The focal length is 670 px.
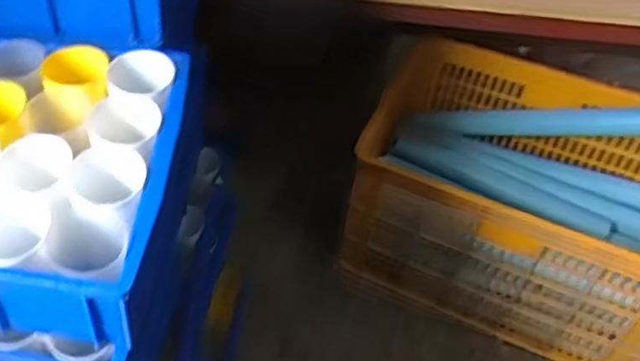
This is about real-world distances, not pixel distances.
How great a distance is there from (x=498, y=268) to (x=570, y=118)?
0.380 metres

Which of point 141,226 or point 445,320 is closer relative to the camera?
point 141,226

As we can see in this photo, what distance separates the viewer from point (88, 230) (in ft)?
1.727

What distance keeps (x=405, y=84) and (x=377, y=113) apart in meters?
0.094

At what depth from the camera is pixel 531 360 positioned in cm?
153.0

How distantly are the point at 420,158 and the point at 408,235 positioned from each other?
20.3 cm

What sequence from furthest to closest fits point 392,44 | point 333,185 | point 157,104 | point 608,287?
1. point 333,185
2. point 392,44
3. point 608,287
4. point 157,104

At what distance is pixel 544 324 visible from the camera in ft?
4.823

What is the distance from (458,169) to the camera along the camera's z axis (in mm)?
1585

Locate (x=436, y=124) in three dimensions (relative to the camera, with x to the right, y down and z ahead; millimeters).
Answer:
(266, -135, 1655)

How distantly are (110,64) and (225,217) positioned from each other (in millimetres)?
603

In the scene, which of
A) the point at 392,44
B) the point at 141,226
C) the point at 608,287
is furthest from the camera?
the point at 392,44

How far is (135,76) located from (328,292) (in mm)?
1080

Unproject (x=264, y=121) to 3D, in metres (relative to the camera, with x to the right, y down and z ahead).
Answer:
(-0.134, -0.137, 1.570)

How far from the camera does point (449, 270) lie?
1.477 meters

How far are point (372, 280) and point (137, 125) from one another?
3.484 ft

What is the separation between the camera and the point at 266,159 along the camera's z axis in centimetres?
161.1

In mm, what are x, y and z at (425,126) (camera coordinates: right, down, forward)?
(245, -130, 1665)

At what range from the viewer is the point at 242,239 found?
1580 millimetres

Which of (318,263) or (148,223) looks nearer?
(148,223)

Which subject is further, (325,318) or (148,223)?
(325,318)

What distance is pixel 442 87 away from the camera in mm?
1643

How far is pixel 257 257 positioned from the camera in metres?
1.598
